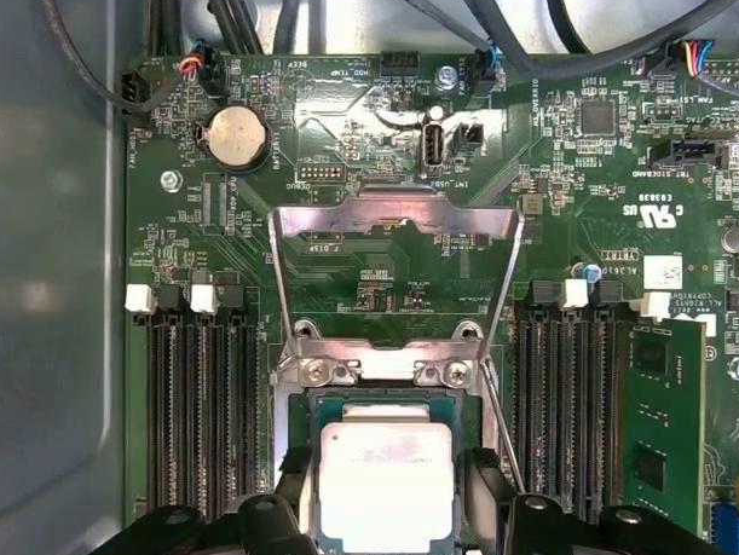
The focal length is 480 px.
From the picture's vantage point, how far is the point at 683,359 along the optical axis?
134 mm

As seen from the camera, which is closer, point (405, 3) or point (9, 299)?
point (9, 299)

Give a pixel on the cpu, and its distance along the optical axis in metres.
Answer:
(385, 485), 0.155 metres

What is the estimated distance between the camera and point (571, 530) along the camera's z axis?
9.7 cm

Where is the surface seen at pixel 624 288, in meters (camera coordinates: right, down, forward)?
(0.087, 0.004, 0.164)

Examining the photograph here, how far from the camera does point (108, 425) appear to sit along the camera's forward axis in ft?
0.517

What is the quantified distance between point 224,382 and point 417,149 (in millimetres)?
103

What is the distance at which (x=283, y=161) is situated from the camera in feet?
0.538

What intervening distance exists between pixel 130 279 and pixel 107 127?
2.03 inches

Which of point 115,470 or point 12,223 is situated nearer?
point 12,223

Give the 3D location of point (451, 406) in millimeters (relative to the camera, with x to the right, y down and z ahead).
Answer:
(27, 43, 158)

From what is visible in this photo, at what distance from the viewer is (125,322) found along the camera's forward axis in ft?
0.534

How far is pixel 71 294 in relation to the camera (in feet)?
0.457

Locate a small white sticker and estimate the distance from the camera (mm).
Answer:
[660,275], 164 mm

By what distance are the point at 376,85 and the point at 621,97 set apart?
0.275 feet

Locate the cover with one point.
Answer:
(396, 207)

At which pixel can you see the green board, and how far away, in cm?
(375, 103), 16.4 cm

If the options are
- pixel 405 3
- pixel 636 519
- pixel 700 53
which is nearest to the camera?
pixel 636 519

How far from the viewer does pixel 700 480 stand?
0.129 m

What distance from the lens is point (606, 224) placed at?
16.4 cm
